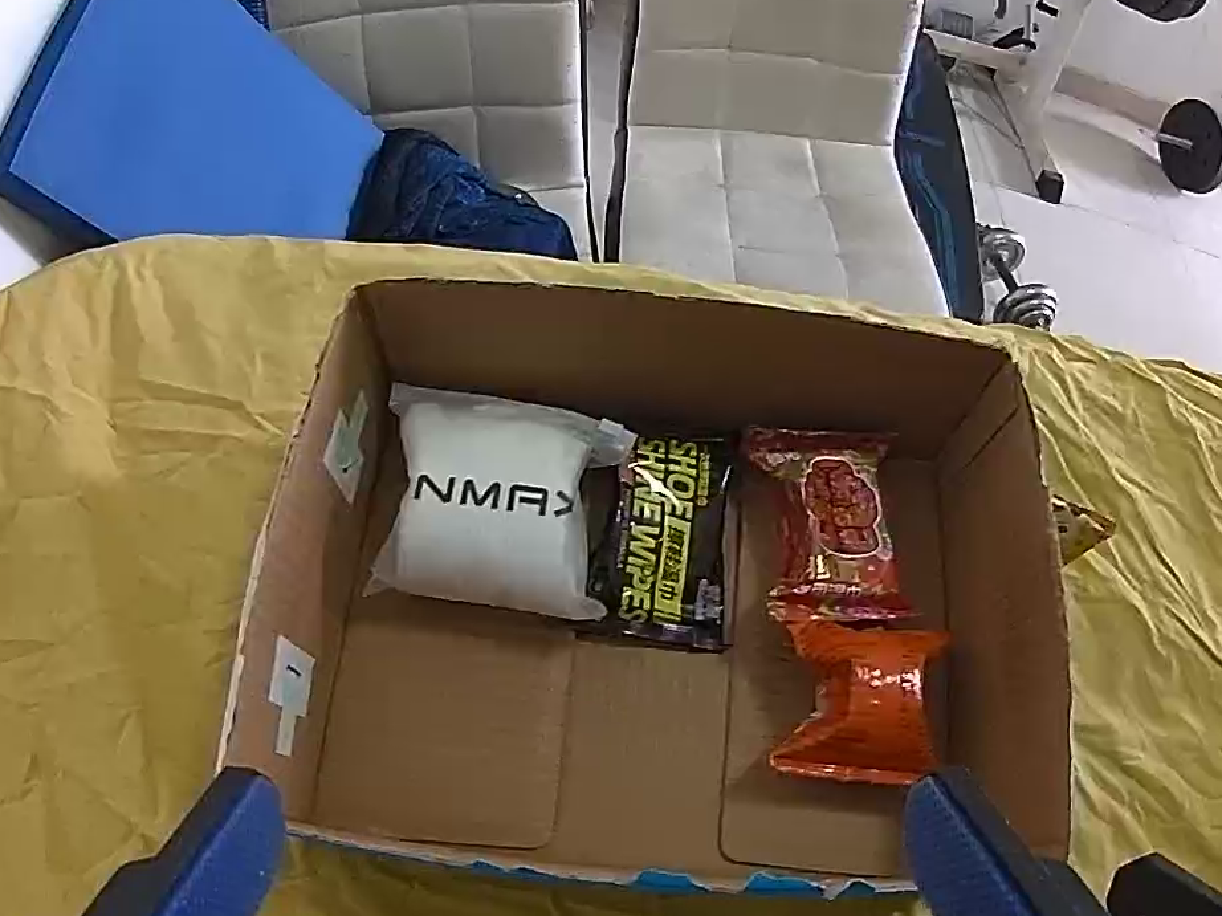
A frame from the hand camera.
Tip to tip, the black-and-yellow pack at (662, 553) measures about 10.8 cm.
The distance between the camera and the white pack at (492, 511) comes out to 36.8 cm.
To fit around the black-and-yellow pack at (662, 553), the fingers should spread 6.3 cm.
Of the black-and-yellow pack at (662, 553) and the red snack bag at (867, 732), the shallower in depth is the red snack bag.
The distance separating the black-and-yellow pack at (662, 553) and the cardboard box at (411, 727) is roughly 15.2 cm.
